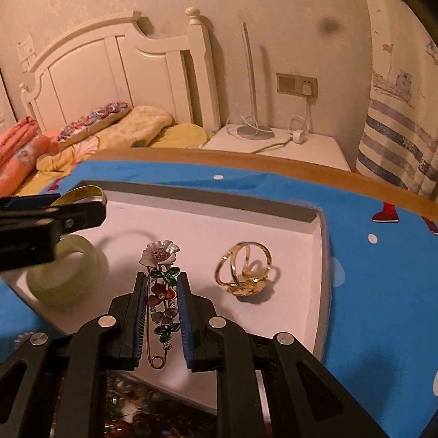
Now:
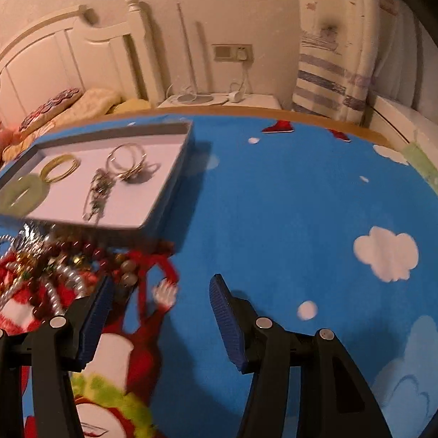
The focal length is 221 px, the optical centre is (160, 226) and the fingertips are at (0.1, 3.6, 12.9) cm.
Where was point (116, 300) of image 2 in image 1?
out of view
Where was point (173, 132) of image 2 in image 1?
[290, 216]
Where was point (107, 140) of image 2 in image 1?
[187, 203]
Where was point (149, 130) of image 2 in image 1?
[255, 204]
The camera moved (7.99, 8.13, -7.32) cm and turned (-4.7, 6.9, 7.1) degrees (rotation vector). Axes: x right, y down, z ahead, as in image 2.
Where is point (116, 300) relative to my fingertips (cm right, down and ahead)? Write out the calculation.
Same point in image 1: out of view, so can't triangulate
Estimated depth ≈ 14.8 cm
Right of the camera ≈ -3.2 cm
Down from the camera ≈ 5.3 cm
Offset = (right, down, depth) - fingertips = (-3.2, 5.3, 14.8) - (0.1, 3.6, 12.9) = (-3.3, 1.7, 1.9) cm
If I closed now, would that point be between the fingertips? no
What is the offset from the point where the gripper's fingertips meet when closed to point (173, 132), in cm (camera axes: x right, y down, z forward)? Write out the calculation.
Same point in image 1: (290, 216)
Lens distortion: too large to triangulate
Estimated depth ≈ 26.6 cm
Right of the camera ≈ 1.6 cm
Down from the camera ≈ -12.1 cm
Offset = (right, down, depth) - fingertips = (1.6, -12.1, 26.6) - (0.1, 3.6, 12.9) = (1.5, -15.7, 13.7) cm
If I closed now, would that point be between the fingertips? no
